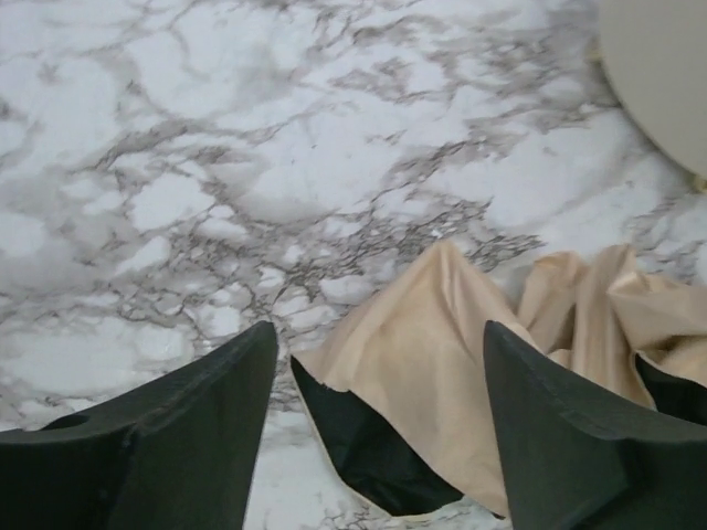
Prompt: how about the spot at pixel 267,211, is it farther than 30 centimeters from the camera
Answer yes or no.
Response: Yes.

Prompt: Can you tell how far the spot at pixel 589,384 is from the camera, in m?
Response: 0.090

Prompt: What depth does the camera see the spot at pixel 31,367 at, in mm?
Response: 337

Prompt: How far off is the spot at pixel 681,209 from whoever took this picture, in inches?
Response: 15.7

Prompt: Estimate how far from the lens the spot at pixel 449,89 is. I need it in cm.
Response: 40.4

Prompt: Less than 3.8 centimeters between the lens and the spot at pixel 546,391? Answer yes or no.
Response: No.

